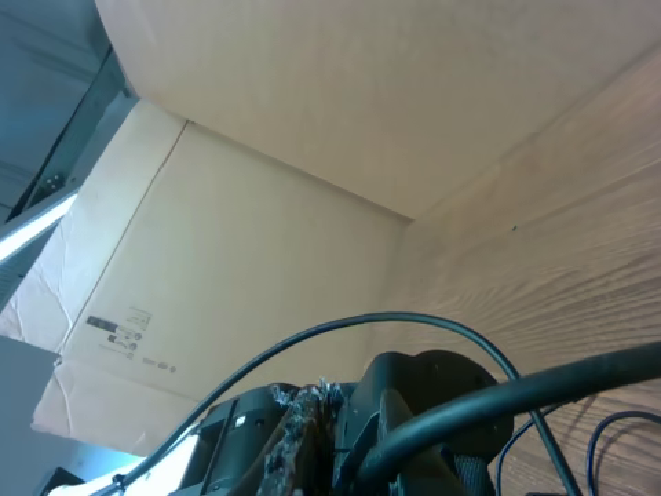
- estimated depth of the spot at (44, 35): 356.1 cm.
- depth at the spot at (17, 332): 105.6 cm.
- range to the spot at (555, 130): 62.0 cm.
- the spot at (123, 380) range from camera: 107.4 cm.
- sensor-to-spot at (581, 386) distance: 6.5 cm.
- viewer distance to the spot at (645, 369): 6.2 cm.
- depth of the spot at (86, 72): 362.6 cm.
